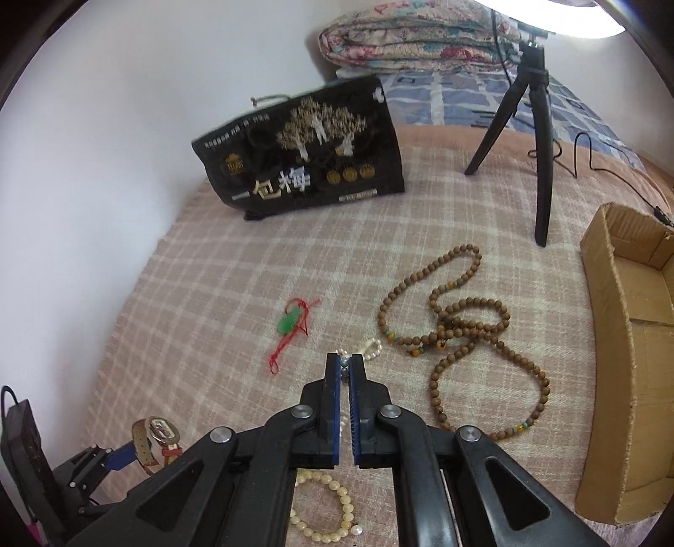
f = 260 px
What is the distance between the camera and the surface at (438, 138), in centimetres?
33.4 centimetres
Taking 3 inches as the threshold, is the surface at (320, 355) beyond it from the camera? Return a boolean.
true
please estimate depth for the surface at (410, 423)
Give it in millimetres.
70 millimetres
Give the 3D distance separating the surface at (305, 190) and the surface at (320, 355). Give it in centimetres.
19.6 centimetres
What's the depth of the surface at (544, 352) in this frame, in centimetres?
15.4 centimetres
